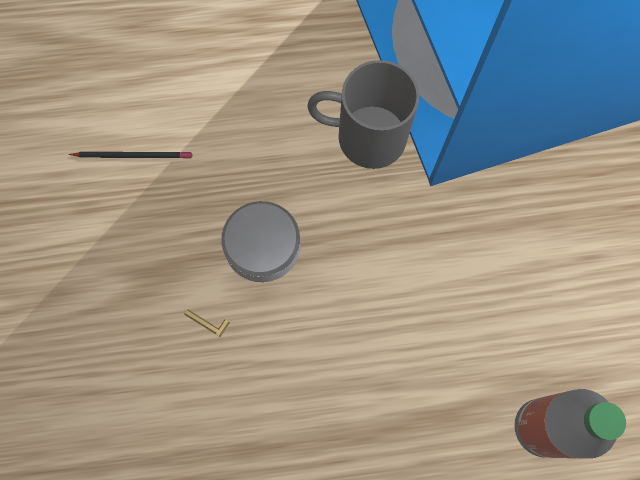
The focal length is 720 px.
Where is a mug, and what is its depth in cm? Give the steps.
Location: (374, 106)
Endpoints: (339, 140), (412, 78)
Size in pixels = √((412 - 339)² + (140 - 78)²) = 96 px
True size ≈ 11.0 cm
Distance = focal length × true size / size in pixels = 720 × 11.0 / 96 = 82.5 cm
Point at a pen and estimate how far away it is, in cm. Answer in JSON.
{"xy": [132, 154], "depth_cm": 83.0}
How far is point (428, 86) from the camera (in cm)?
84.1
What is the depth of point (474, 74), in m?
0.593
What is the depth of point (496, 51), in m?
0.553
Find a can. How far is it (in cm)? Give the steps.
Location: (261, 241)
Endpoints: (243, 205), (279, 277)
Size in pixels = √((279 - 243)² + (277 - 205)²) = 80 px
True size ≈ 8.8 cm
Distance = focal length × true size / size in pixels = 720 × 8.8 / 80 = 79.2 cm
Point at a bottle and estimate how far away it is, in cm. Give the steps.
Location: (569, 425)
Endpoints: (570, 391), (570, 457)
Size in pixels = 457 - 391 = 66 px
True size ≈ 5.7 cm
Distance = focal length × true size / size in pixels = 720 × 5.7 / 66 = 62.2 cm
